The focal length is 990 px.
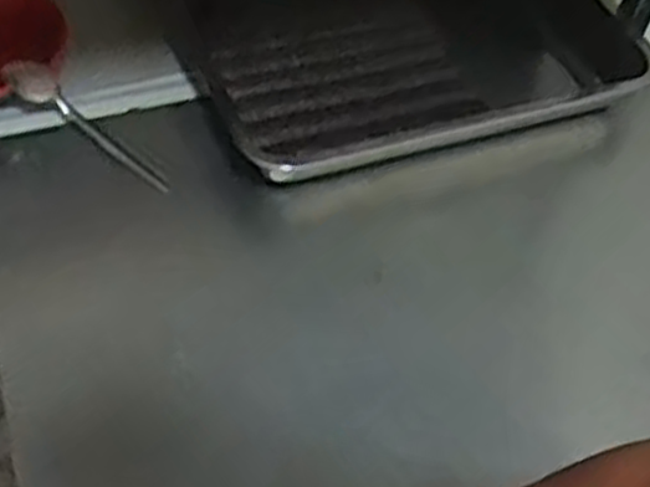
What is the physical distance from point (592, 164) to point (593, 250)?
0.263 feet

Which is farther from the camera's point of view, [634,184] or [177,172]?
[634,184]

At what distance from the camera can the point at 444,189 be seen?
0.824 m

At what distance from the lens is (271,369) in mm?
691

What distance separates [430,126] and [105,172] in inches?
10.29

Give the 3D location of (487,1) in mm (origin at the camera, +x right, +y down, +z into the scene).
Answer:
(168, -250, 1037)

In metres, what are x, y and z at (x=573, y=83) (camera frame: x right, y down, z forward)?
(0.234, -0.150, 0.947)

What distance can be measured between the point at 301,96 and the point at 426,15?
35.1 cm

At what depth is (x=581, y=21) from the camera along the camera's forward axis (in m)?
0.938

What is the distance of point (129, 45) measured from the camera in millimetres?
987

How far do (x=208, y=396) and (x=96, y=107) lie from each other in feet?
1.001

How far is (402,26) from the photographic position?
112.0 centimetres

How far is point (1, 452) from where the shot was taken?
63.6cm

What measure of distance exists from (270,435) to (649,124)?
0.433 meters

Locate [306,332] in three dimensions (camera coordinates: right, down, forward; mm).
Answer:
(-14, 64, 713)

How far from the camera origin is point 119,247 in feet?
2.550

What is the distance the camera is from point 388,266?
74.4cm

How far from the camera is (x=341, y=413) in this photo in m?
0.689

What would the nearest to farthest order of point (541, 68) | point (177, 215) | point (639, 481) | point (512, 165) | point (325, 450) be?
point (639, 481) → point (325, 450) → point (177, 215) → point (512, 165) → point (541, 68)

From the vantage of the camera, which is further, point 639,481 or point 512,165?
point 512,165

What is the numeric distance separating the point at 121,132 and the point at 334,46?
7.51 inches

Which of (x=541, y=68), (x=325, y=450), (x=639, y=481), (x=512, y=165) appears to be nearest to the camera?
(x=639, y=481)

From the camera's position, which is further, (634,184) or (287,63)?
(634,184)
